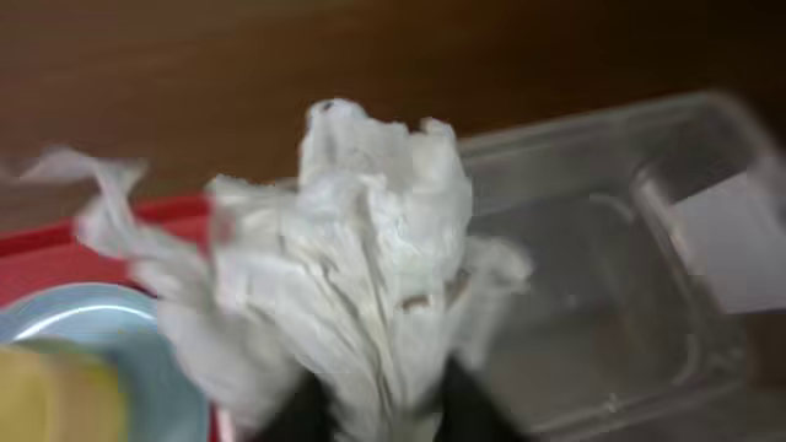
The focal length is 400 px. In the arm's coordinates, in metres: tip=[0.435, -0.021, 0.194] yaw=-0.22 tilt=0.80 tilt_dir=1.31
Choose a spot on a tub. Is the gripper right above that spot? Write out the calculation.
Tub: at (603, 295)
Going straight down, the gripper lands at: (378, 372)
Error right in the picture ≈ 0.168 m
Error up in the picture ≈ 0.054 m
Picture right, in the arm's axes = (cos(yaw), sin(yaw)) = (cos(-0.22), sin(-0.22)) = (0.976, -0.218)
Picture up, in the arm's axes = (-sin(yaw), cos(yaw)) = (0.218, 0.976)
Move = error right · picture right + error up · picture up = 0.168 · (0.976, -0.218) + 0.054 · (0.218, 0.976) = (0.176, 0.016) m
Goal = tip + move = (0.435, -0.021) + (0.176, 0.016) = (0.611, -0.005) m
Length of the move = √(0.176² + 0.016²) = 0.177 m
Lined up (within 0.02 m)? 0.177 ≥ 0.02, so no
